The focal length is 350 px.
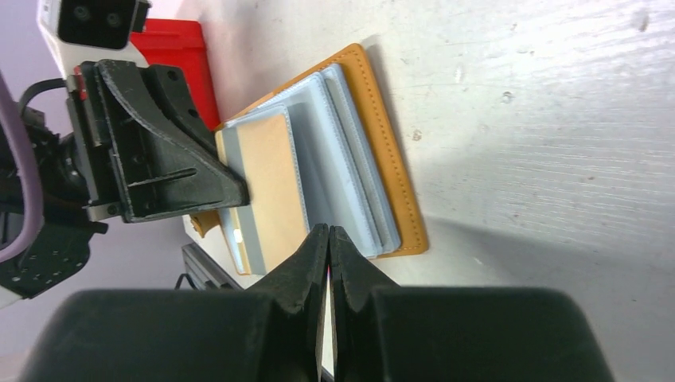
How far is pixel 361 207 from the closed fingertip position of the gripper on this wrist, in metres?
0.03

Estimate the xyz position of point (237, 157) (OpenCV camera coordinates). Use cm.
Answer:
(-5.4, -1.8, 19.4)

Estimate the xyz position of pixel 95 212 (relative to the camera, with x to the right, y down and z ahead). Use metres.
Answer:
(-0.145, 0.013, 0.206)

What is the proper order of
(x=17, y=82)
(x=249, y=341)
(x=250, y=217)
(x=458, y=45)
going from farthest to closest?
(x=17, y=82) → (x=250, y=217) → (x=458, y=45) → (x=249, y=341)

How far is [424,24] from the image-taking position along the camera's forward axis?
139 millimetres

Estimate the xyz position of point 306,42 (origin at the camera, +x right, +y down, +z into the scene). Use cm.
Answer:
(-1.7, -9.0, 21.0)

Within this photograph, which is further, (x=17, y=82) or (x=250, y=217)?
(x=17, y=82)

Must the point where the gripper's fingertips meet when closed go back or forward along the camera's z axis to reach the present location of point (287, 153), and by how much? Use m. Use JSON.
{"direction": "forward", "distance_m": 0.023}

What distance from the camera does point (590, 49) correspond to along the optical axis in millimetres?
96

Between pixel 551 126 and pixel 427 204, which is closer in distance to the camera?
pixel 551 126

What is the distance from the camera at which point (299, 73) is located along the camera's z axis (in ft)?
0.73

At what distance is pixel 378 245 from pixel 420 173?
4.2 centimetres

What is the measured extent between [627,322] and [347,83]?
0.14 meters

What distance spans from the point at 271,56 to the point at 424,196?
16.0 centimetres

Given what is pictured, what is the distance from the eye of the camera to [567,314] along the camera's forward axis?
0.03m

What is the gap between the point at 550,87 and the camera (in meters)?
0.11

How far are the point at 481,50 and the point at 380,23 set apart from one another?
55mm

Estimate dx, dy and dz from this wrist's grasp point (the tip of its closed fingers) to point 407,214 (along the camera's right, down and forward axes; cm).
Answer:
(3.7, -0.7, 1.5)

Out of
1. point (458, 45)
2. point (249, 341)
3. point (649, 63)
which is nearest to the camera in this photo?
point (249, 341)

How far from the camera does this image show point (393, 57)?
0.512ft

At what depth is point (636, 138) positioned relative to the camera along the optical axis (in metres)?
0.09

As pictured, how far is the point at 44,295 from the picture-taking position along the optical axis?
613mm

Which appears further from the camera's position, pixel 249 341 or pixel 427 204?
pixel 427 204

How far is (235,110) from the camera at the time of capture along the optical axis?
33.1 centimetres

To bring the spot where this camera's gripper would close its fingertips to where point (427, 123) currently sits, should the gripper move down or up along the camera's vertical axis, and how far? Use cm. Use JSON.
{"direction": "up", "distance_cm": 4.7}

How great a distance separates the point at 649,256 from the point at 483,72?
0.07 meters

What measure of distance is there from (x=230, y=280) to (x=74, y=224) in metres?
0.25
